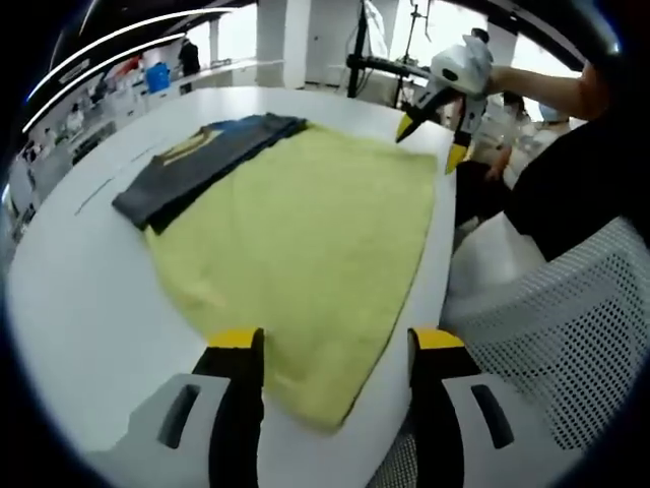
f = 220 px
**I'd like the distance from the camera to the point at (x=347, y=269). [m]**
0.167 meters.

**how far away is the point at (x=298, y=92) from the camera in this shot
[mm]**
567 millimeters.

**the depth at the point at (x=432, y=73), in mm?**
203 millimeters.

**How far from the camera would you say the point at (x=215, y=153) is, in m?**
0.266 meters.

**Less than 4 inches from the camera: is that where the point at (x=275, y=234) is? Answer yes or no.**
No.

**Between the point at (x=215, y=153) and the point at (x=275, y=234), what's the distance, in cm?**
19.3 centimeters.

